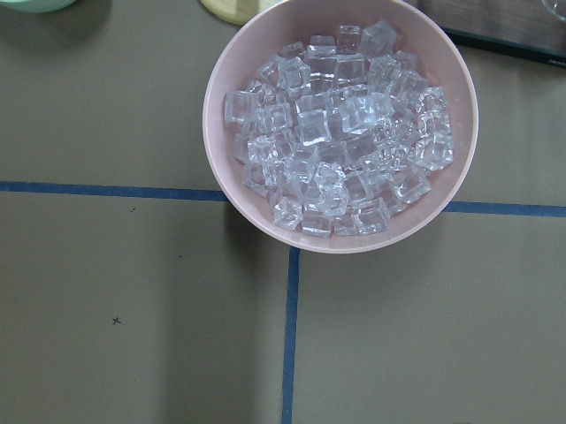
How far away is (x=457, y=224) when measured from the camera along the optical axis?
38.8cm

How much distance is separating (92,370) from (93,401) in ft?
0.09

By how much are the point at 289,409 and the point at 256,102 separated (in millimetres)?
278

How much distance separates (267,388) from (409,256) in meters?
0.18

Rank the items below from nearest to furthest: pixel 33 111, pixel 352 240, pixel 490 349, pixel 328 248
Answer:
1. pixel 328 248
2. pixel 352 240
3. pixel 490 349
4. pixel 33 111

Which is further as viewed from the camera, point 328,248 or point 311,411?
point 311,411

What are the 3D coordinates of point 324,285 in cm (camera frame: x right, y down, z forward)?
(3.8, 7.1, 38.7)

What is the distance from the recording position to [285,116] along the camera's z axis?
1.122 feet

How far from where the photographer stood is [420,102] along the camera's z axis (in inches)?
13.10

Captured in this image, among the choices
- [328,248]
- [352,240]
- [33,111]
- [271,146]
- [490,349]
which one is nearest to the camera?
[328,248]

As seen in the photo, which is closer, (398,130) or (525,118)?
(398,130)

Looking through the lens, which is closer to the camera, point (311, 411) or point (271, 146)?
point (271, 146)

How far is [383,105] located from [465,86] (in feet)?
0.20

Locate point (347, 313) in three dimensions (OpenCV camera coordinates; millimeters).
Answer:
(59, 96, 384)

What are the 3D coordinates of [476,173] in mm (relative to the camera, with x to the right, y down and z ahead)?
(184, -36, 392)

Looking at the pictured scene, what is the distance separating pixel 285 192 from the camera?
339mm

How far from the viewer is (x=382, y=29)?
330 mm

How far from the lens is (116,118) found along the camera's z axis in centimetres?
41.0

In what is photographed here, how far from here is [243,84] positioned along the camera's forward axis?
0.34 meters

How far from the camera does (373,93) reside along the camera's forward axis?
333 millimetres

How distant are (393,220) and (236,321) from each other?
0.17m

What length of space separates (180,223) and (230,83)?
0.479ft

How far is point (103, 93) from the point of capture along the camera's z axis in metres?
0.41
